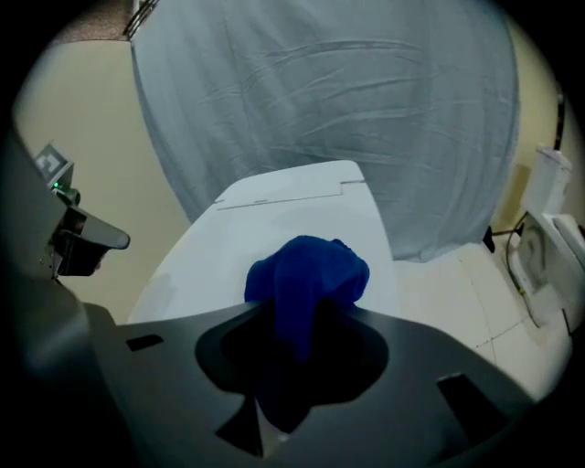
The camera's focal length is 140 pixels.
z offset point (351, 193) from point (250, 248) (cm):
3.4
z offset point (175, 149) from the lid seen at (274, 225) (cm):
32.8
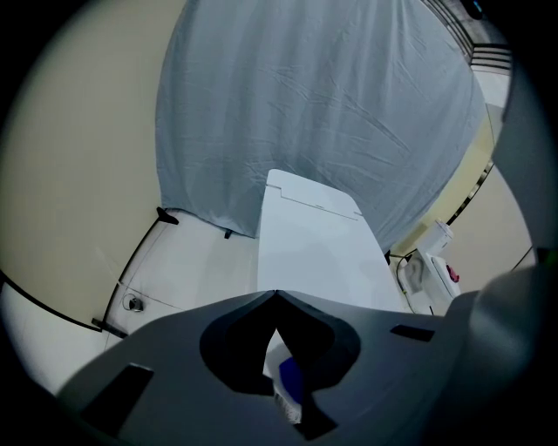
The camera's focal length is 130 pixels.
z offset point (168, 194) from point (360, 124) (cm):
21.1
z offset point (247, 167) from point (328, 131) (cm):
9.9
